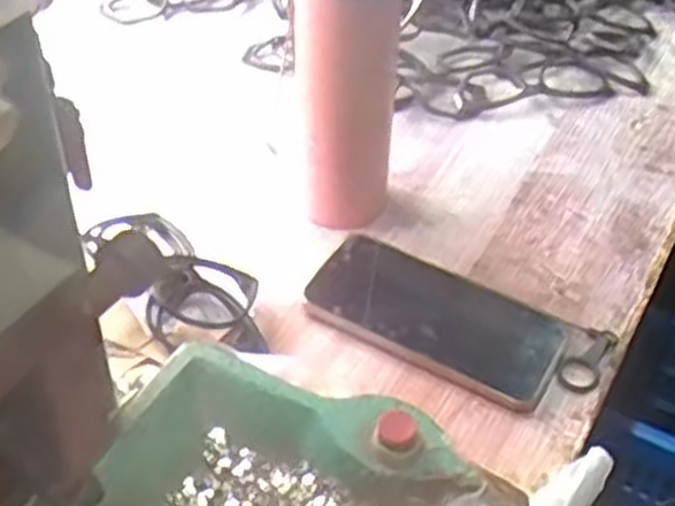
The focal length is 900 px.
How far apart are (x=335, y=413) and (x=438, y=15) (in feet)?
1.571

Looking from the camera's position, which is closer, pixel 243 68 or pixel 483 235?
pixel 483 235

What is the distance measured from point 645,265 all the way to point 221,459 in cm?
34.0

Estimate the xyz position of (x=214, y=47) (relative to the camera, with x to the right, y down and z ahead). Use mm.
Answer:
(-111, -185, 816)

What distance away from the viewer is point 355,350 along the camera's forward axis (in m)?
0.556

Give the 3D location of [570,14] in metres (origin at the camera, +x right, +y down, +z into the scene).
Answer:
(0.214, -0.219, 0.828)

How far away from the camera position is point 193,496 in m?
0.415

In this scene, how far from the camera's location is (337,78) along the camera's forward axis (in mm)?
563

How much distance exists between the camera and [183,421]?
0.438 m

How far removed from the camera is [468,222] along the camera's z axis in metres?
0.655

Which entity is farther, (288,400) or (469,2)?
(469,2)

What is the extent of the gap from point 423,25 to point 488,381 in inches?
15.41

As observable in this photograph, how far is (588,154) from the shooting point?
703 mm

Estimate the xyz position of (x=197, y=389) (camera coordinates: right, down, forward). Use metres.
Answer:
(-0.070, 0.068, 0.448)

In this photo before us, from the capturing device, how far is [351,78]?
56.5 centimetres

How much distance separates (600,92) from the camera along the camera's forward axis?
0.770 m

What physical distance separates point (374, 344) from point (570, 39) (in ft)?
1.289

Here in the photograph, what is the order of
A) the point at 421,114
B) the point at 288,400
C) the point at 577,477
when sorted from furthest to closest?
the point at 421,114
the point at 577,477
the point at 288,400

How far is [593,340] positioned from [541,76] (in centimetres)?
29.2

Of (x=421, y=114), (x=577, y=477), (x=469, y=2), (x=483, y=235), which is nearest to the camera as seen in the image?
(x=577, y=477)

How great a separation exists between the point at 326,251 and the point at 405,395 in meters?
0.147

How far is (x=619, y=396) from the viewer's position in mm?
1147

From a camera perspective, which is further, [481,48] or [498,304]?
[481,48]
